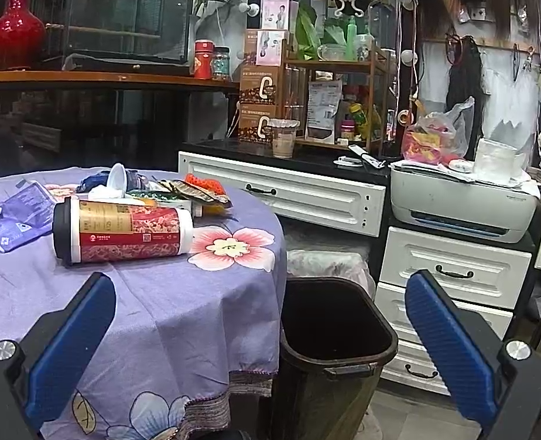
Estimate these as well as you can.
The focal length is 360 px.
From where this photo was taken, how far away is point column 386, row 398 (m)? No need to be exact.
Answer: The camera is 1.09 m from point column 386, row 398.
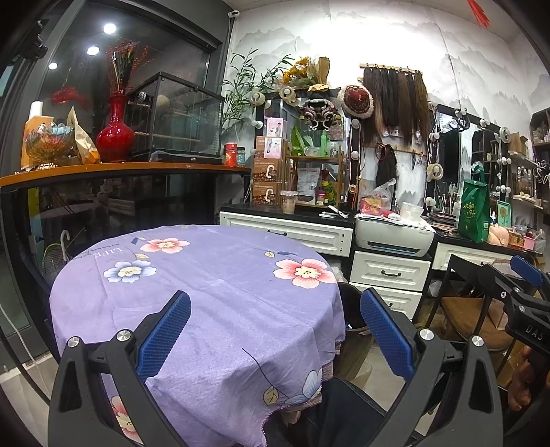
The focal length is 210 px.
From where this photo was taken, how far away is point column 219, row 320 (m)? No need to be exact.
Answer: The camera is 0.31 m from point column 219, row 320.
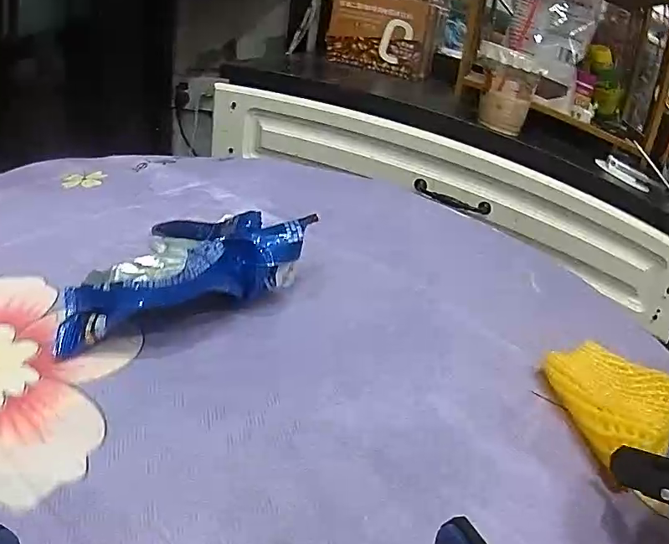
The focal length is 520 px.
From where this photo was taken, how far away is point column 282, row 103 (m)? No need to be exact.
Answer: The camera is 0.75 m from point column 282, row 103.
